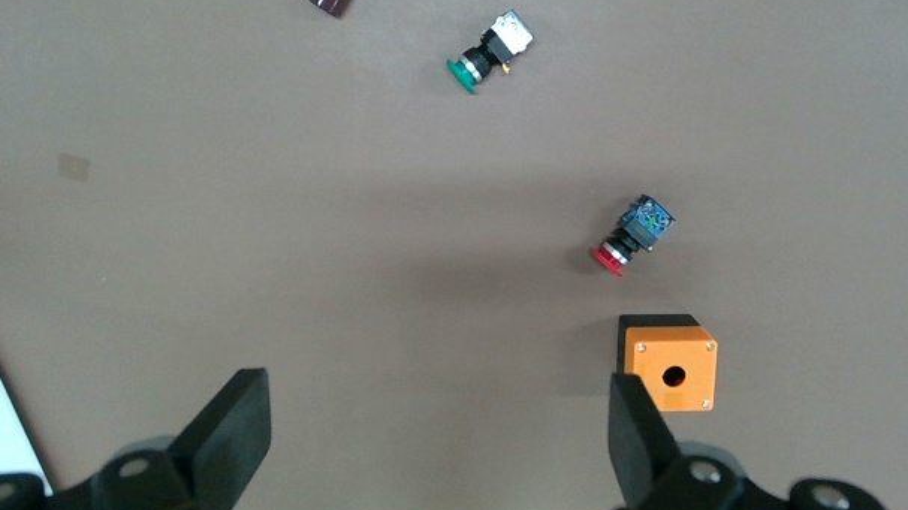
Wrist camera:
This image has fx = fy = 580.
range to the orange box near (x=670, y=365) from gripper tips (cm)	43.0
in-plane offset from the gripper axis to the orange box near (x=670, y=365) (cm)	18.9 right, 16.0 down
